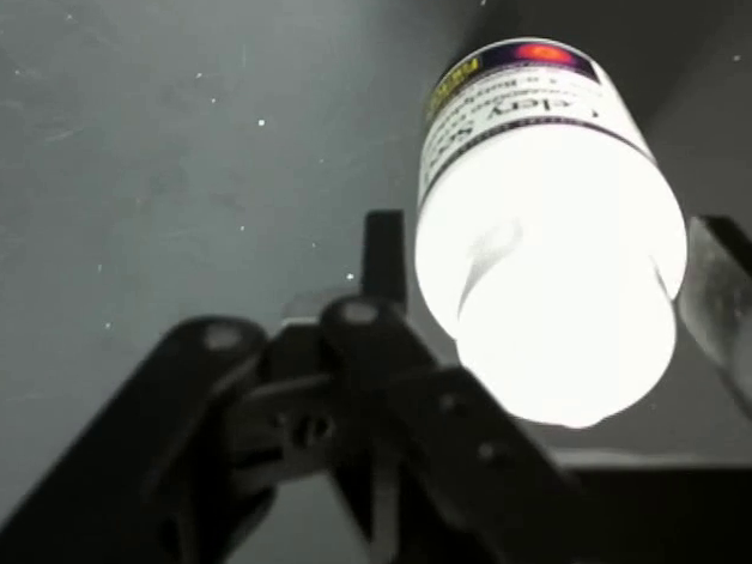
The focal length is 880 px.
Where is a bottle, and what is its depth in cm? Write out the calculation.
Location: (539, 192)
Opposite edges: (424, 299), (659, 170)
Size in the image = √((659 - 424)² + (299 - 170)²) = 268 px
True size ≈ 5.4 cm
Depth = focal length × true size / size in the image = 880 × 5.4 / 268 = 17.7 cm
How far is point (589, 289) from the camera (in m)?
0.16
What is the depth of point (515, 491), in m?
0.08
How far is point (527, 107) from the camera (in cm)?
18.9
